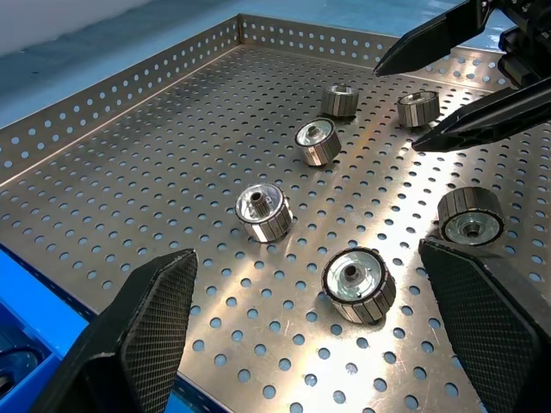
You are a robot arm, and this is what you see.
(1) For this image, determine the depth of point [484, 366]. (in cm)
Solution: roughly 7.3 centimetres
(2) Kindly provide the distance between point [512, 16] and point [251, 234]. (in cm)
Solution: roughly 20.4 centimetres
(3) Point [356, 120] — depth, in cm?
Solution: roughly 34.0 centimetres
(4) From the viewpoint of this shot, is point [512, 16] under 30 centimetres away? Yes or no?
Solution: yes
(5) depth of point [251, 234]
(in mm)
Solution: roughly 235 millimetres
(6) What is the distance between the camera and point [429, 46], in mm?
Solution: roughly 228 millimetres
